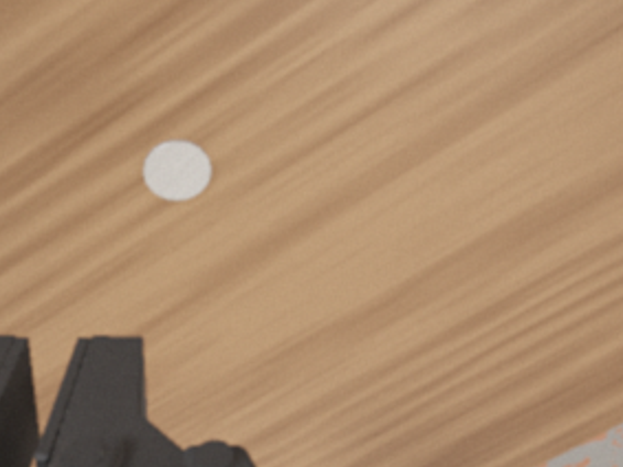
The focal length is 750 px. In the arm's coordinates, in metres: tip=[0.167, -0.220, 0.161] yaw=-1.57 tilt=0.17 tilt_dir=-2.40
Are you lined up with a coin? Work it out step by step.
Coin: at (177, 170)
Spot straight below the gripper: (103, 95)
Gap right in the image ≈ 0.020 m
Gap up in the image ≈ -0.024 m
Image right, in the arm's axes = (cos(yaw), sin(yaw)) = (cos(-1.57), sin(-1.57)) = (0.001, -1.000)
Image up, in the arm's axes = (-sin(yaw), cos(yaw)) = (1.000, 0.001)
Move = gap right · image right + gap up · image up = 0.020 · (0.001, -1.000) + (-0.024) · (1.000, 0.001) = (-0.024, -0.020) m
Goal = tip + move = (0.167, -0.220) + (-0.024, -0.020) = (0.143, -0.240) m
Distance to move = √((-0.024)² + (-0.020)²) = 0.031 m
Lined up (within 0.02 m)? 0.031 ≥ 0.02, so no
